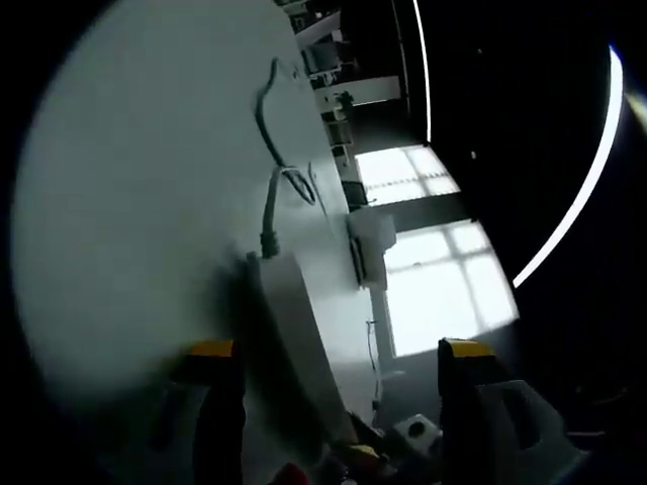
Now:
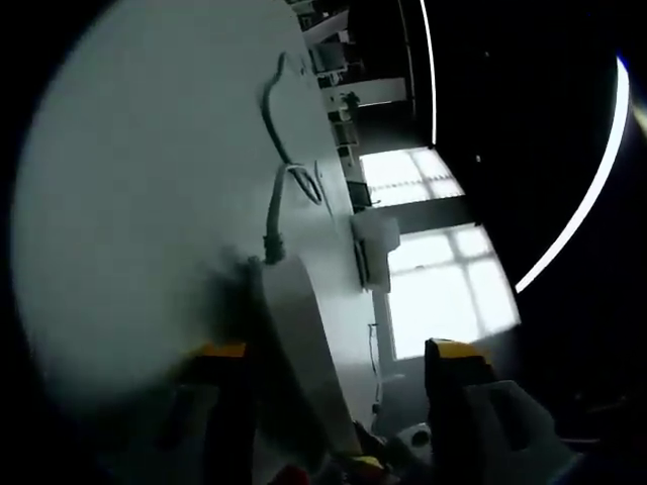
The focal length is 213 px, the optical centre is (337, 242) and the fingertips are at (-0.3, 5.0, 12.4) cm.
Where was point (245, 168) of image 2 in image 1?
[241, 172]
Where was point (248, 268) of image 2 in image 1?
[246, 265]
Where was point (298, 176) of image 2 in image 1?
[292, 178]
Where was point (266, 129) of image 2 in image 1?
[260, 134]
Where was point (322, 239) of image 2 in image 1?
[317, 239]
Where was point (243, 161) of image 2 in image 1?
[239, 165]
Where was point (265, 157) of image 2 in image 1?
[259, 160]
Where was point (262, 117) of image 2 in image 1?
[256, 122]
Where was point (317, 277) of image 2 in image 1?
[313, 277]
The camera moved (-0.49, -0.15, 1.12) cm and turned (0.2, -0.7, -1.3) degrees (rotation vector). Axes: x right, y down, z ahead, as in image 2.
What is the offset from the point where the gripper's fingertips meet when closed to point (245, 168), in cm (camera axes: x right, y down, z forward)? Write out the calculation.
Match in image 1: (241, 172)
Lens distortion: too large to triangulate
Estimated depth ≈ 14.8 cm
Right of the camera ≈ -7.2 cm
Down from the camera ≈ -5.8 cm
Offset = (right, down, depth) − fingertips = (-7.2, -5.8, 14.8) − (-0.3, 5.0, 12.4) = (-6.9, -10.8, 2.4) cm
Between the fingers? no
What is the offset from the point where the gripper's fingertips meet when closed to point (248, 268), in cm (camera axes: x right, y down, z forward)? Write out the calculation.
Match in image 1: (246, 265)
Lens distortion: small
Without the rotation = (246, 265) rotated by (-0.2, 0.7, 1.3) degrees = (249, 264)
Parallax in y = 264 − 268 = -4 px, too small to triangulate
Estimated depth ≈ 13.6 cm
Right of the camera ≈ -6.1 cm
Down from the camera ≈ 1.8 cm
Offset = (right, down, depth) − fingertips = (-6.1, 1.8, 13.6) − (-0.3, 5.0, 12.4) = (-5.8, -3.2, 1.2) cm
Between the fingers? no
